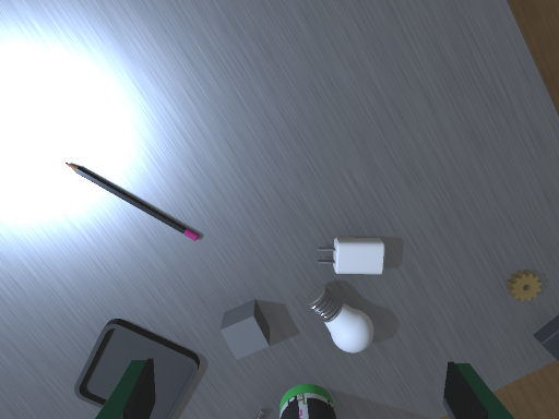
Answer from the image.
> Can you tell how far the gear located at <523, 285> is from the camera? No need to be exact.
The distance from the camera to the gear located at <523, 285> comes out to 44 cm.
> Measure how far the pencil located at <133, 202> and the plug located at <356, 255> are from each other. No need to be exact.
The actual distance between the pencil located at <133, 202> and the plug located at <356, 255> is close to 21 cm.
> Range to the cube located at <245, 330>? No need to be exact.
As far as I can tell, the cube located at <245, 330> is 42 cm from the camera.
